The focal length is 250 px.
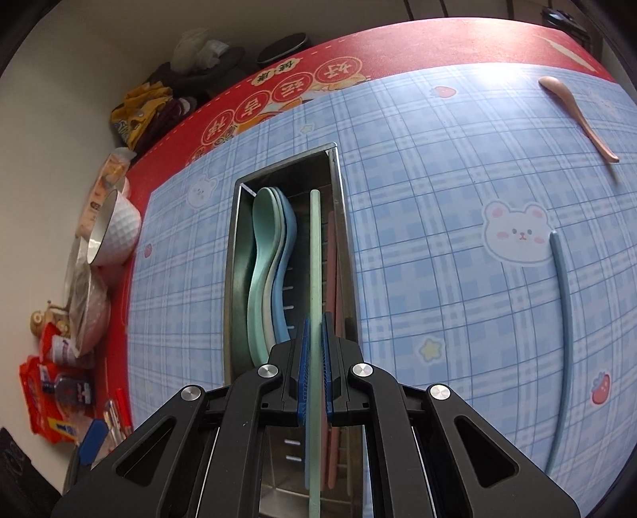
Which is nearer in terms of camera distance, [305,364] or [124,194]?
[305,364]

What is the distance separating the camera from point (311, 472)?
0.090 metres

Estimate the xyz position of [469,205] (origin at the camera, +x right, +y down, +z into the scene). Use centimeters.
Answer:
(11.4, -4.4, 15.1)

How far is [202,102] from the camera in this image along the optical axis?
0.719 m

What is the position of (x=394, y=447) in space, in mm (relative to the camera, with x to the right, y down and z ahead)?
(19, 44, 45)

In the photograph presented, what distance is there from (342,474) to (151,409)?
0.265m

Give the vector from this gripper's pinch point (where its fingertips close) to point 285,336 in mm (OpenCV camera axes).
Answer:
(-21, 14, 37)

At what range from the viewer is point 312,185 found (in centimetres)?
20.1

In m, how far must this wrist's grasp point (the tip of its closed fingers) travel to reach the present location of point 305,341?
0.030

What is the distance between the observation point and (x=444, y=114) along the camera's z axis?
178 millimetres

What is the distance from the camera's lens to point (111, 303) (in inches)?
14.17

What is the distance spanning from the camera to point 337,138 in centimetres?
22.2

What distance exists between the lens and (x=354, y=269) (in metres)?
0.153

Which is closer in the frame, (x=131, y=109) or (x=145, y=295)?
(x=145, y=295)

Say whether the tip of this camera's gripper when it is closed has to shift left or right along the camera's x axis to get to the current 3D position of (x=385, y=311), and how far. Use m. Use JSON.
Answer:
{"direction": "right", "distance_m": 0.047}

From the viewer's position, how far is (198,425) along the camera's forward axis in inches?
2.15

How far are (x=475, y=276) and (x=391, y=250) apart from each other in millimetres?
63

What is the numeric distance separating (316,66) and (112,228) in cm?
41.1

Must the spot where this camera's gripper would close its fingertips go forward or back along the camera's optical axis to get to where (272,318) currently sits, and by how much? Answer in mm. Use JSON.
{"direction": "forward", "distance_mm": 42}

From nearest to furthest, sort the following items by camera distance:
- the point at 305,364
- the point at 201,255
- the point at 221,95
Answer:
the point at 305,364, the point at 201,255, the point at 221,95

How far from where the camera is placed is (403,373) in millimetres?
141

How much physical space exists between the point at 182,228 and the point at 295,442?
11.06 inches

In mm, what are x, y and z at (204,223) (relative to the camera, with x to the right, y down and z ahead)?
(-131, -49, 271)

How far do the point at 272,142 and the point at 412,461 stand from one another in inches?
11.84

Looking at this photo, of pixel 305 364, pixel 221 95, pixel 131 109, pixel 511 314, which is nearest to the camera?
pixel 305 364

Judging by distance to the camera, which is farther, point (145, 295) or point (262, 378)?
point (145, 295)

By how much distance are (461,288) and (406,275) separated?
4.0 centimetres
